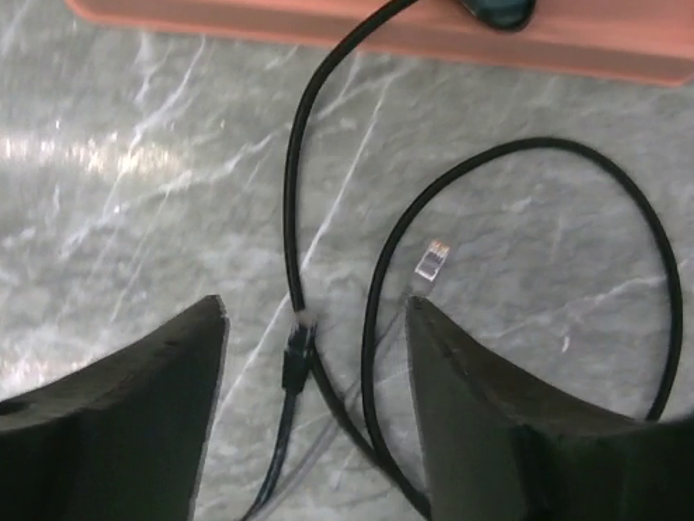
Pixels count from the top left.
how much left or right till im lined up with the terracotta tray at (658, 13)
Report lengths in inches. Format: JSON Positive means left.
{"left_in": -7.0}
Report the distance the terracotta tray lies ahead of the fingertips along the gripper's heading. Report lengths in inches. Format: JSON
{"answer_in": 8.0}
